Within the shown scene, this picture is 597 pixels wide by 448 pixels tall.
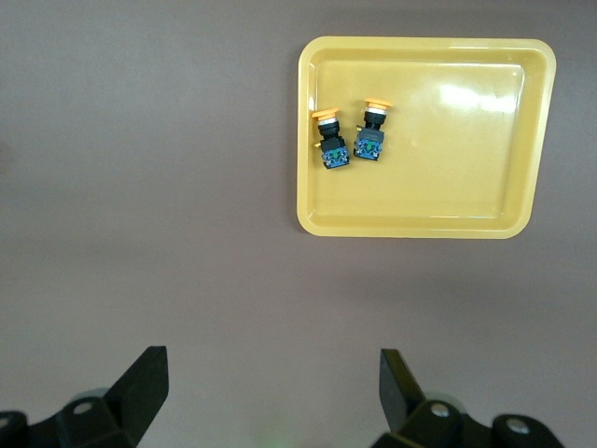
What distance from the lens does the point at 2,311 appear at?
0.58m

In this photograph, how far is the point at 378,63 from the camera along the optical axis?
0.49 metres

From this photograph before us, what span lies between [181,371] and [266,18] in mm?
561

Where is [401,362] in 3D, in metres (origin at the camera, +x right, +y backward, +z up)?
(0.038, -0.134, -0.051)

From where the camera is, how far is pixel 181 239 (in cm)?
55.2

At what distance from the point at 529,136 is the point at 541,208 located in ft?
0.37

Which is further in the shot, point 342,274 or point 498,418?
point 342,274

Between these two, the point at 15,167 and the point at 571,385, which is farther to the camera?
the point at 571,385

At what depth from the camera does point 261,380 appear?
0.61m

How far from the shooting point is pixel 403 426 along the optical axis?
0.10 m

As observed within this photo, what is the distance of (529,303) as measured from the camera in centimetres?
57.0

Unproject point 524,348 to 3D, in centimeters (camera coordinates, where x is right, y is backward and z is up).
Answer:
(36.9, -58.9, -20.3)

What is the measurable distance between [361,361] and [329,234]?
0.23m

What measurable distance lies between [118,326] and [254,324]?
0.22 metres

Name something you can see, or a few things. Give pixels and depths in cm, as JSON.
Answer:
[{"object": "yellow tray", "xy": [533, 141], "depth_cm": 49.0}]

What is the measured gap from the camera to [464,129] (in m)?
0.51

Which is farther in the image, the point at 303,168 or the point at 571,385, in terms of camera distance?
the point at 571,385

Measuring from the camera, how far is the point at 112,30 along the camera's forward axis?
0.48m
